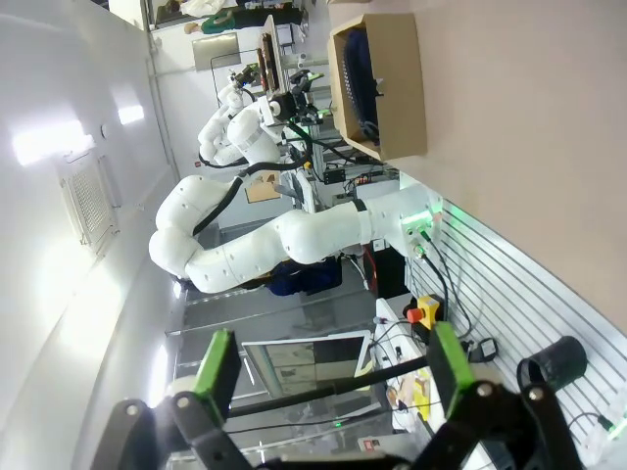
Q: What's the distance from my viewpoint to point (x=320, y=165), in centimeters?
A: Approximately 243.6 cm.
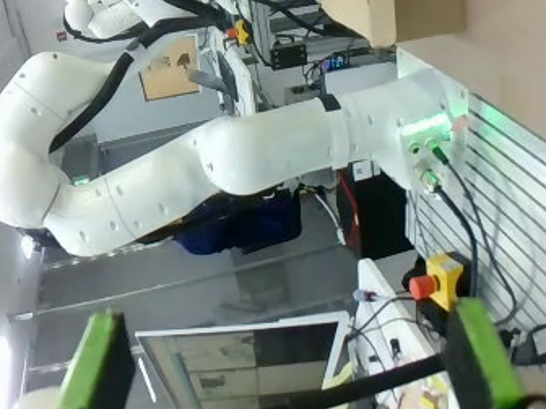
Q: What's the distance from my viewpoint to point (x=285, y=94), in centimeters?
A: Approximately 278.7 cm.
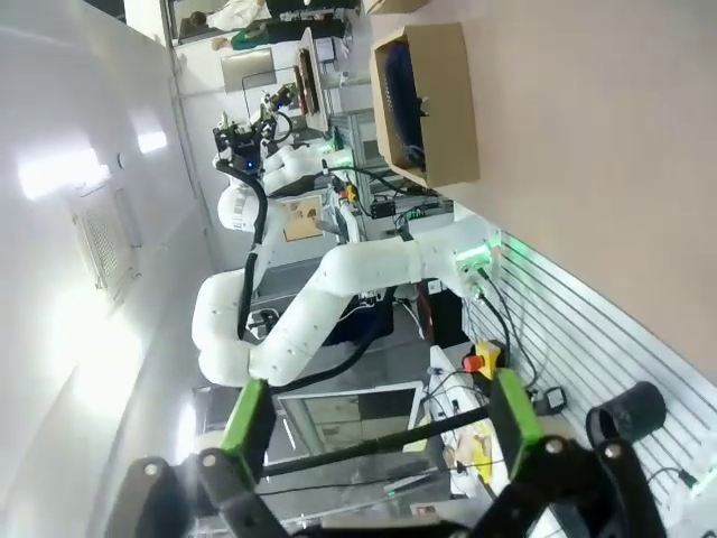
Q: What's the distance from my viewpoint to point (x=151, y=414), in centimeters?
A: Approximately 286.0 cm.
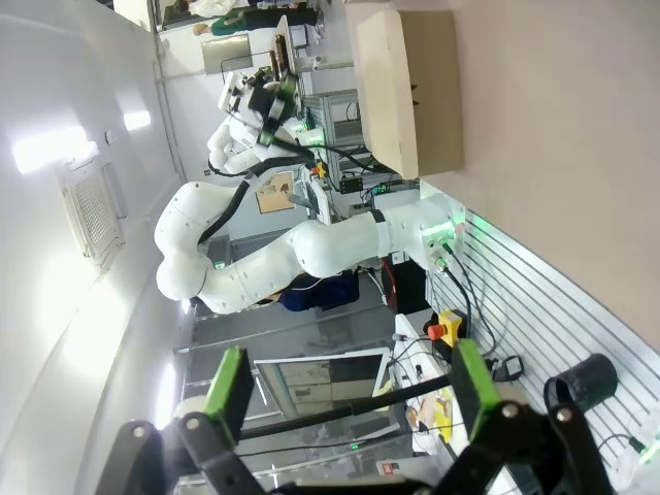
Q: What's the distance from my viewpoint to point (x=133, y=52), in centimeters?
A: Approximately 405.8 cm.
